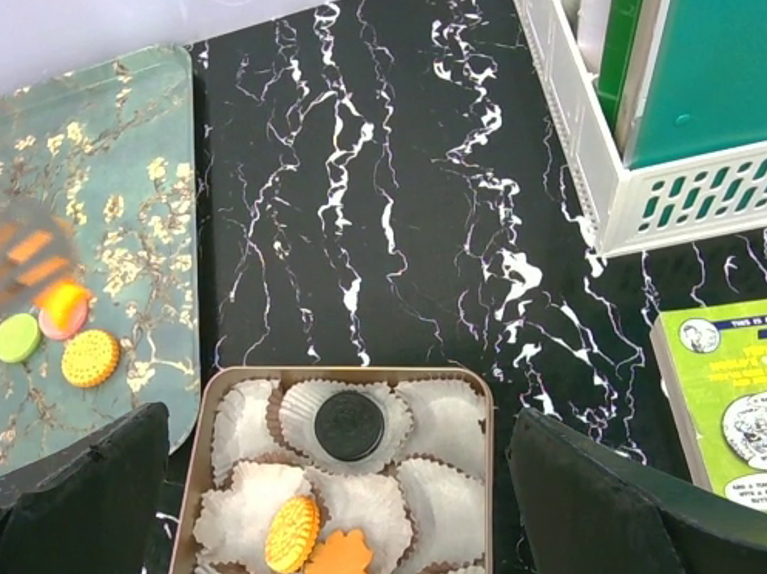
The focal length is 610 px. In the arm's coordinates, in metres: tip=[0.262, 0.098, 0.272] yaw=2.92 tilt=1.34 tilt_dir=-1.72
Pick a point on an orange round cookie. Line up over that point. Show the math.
Orange round cookie: at (293, 531)
Where the gripper would land: (448, 549)
Offset right in the picture ≈ -0.091 m
Offset up in the picture ≈ 0.012 m
Picture right, in the arm's axes = (cos(yaw), sin(yaw)) = (cos(2.92), sin(2.92)) = (-0.976, 0.220)
Picture up, in the arm's axes = (-sin(yaw), cos(yaw)) = (-0.220, -0.976)
Move = offset right * picture right + offset up * picture up = -0.091 * (-0.976, 0.220) + 0.012 * (-0.220, -0.976) = (0.086, -0.032) m
Target = tip + move = (0.262, 0.098) + (0.086, -0.032) = (0.348, 0.066) m
Length of the move = sqrt(0.086^2 + (-0.032)^2) = 0.092 m
Lined up before moving (within 0.02 m)? 0.092 >= 0.02, so no
